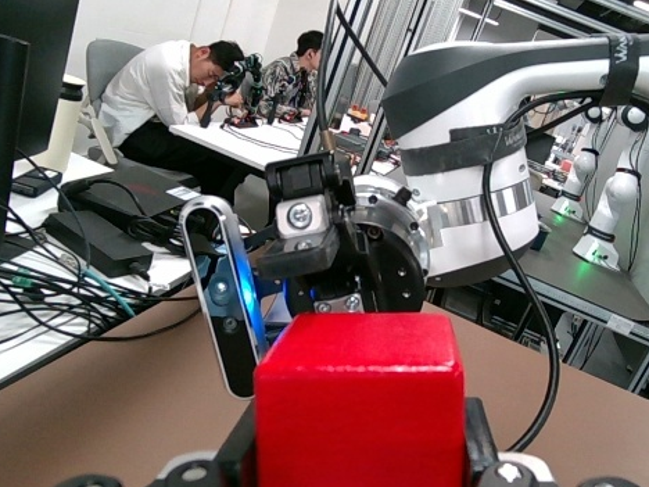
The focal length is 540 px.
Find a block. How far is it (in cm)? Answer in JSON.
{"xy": [358, 440], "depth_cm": 11.9}
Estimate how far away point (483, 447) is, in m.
0.13
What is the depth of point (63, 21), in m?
0.96
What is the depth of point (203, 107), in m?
2.38
